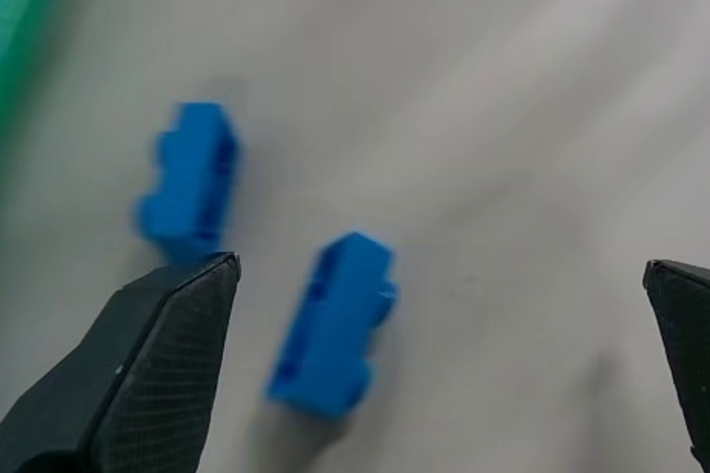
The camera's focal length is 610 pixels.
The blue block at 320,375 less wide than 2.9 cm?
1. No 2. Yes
2
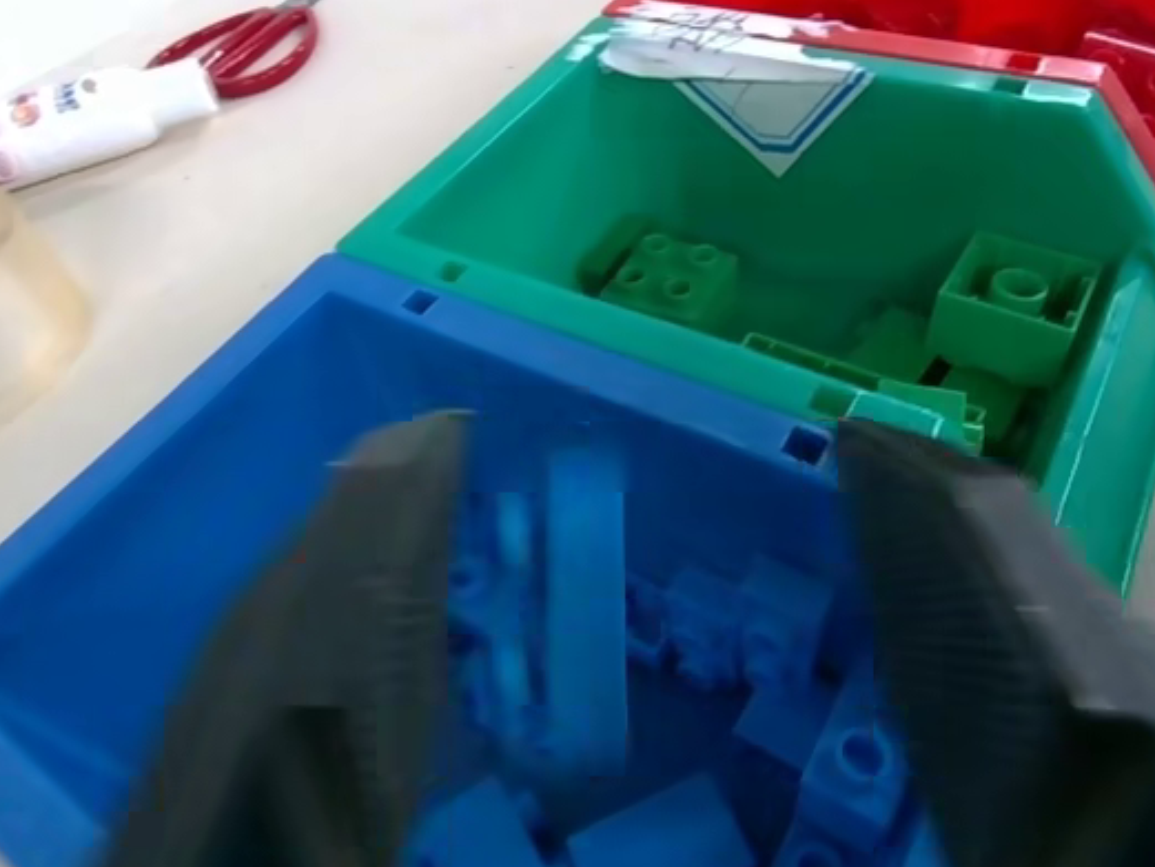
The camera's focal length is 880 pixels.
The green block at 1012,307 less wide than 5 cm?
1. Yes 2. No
1
